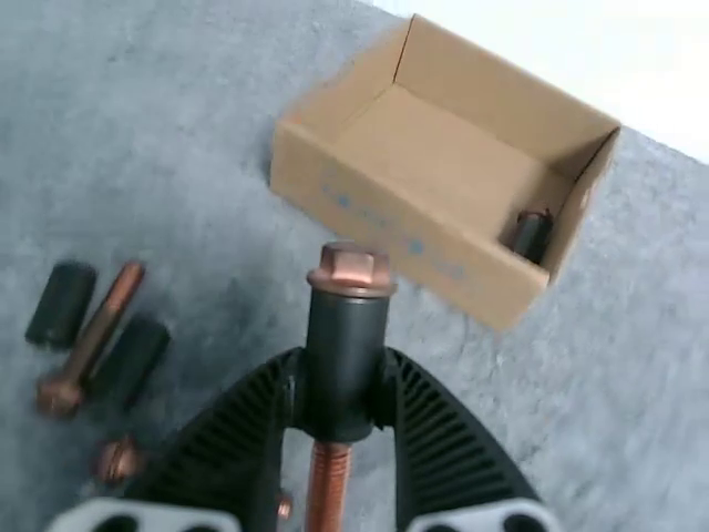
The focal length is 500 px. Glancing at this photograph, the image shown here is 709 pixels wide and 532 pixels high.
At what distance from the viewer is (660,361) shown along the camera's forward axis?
0.890 ft

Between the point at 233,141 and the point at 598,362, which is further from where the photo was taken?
the point at 233,141

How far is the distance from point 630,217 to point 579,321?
10.6 centimetres

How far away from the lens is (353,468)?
20.7 centimetres

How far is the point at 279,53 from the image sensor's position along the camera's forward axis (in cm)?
36.5

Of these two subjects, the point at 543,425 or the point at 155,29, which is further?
the point at 155,29

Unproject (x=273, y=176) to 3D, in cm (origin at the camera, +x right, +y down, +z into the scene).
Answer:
(-5.2, -4.9, 27.3)

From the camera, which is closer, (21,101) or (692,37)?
(21,101)

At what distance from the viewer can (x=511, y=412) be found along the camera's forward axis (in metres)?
0.236

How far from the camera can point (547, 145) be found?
1.102 ft

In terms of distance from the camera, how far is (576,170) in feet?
1.102

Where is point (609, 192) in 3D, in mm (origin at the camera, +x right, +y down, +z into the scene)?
(168, -51, 347)

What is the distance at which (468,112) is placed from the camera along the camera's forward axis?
1.151 feet

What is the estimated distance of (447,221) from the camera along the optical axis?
0.230 m

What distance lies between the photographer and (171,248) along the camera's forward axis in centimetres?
24.9

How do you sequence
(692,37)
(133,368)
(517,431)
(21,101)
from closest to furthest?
(133,368) < (517,431) < (21,101) < (692,37)

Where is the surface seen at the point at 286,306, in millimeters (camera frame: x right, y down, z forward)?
(-40, 20, 244)

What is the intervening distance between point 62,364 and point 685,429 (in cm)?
29.1

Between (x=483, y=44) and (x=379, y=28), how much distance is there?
0.284ft

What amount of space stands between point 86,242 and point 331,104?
14.8 cm

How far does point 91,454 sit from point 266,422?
0.134 m

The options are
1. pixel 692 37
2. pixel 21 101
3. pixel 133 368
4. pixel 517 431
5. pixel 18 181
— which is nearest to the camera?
pixel 133 368

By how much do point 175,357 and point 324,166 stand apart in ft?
0.367
